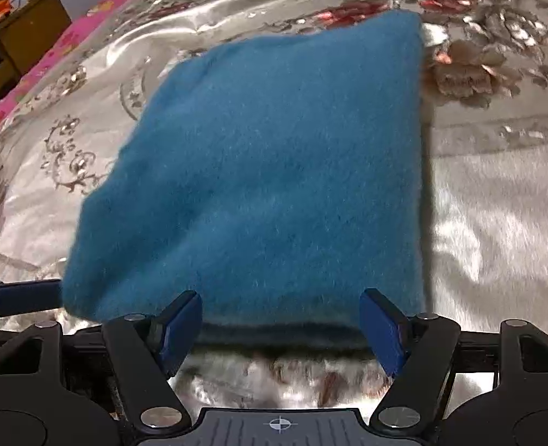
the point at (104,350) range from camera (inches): 3.2
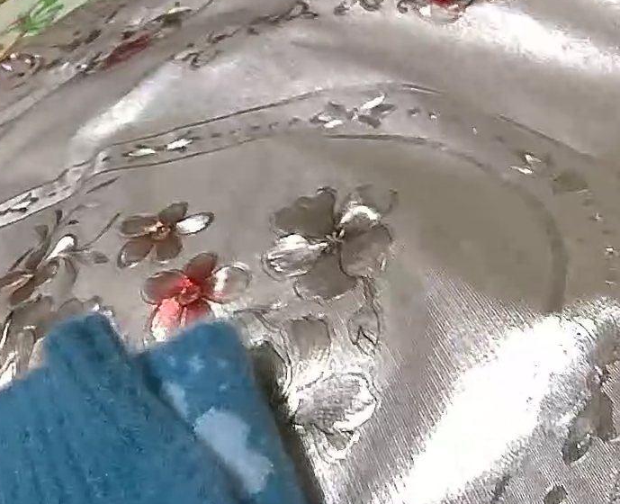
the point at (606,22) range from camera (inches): 10.7
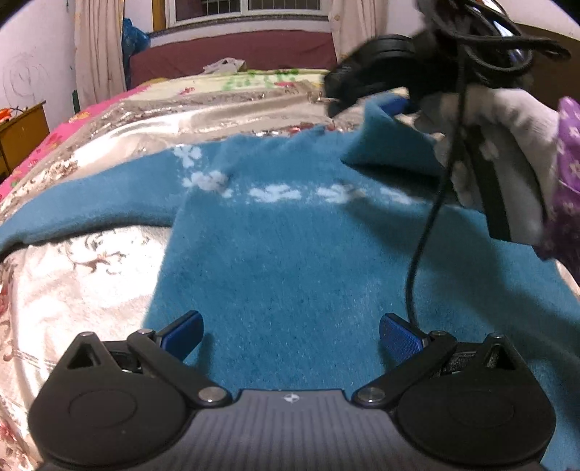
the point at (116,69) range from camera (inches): 51.3
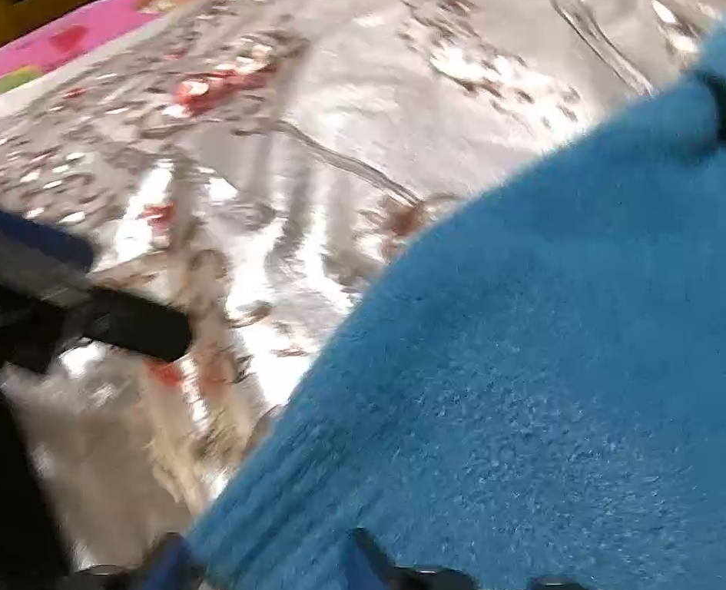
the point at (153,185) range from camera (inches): 13.8
